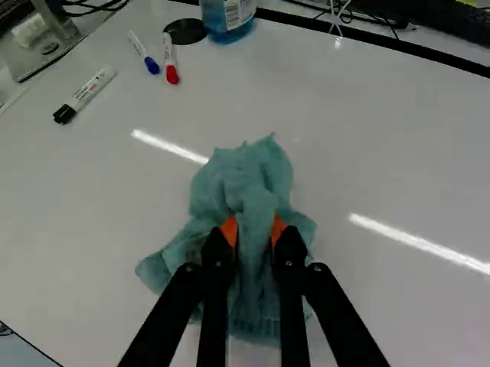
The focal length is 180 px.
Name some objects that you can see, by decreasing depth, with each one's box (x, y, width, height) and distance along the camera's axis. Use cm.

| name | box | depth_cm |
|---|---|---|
| black round lid | [163, 18, 44, 27] | 34.8 |
| blue liquid bottle | [200, 0, 56, 44] | 30.6 |
| blue marker | [128, 31, 33, 44] | 29.9 |
| red marker | [163, 32, 17, 53] | 28.9 |
| black marker | [53, 67, 63, 58] | 25.9 |

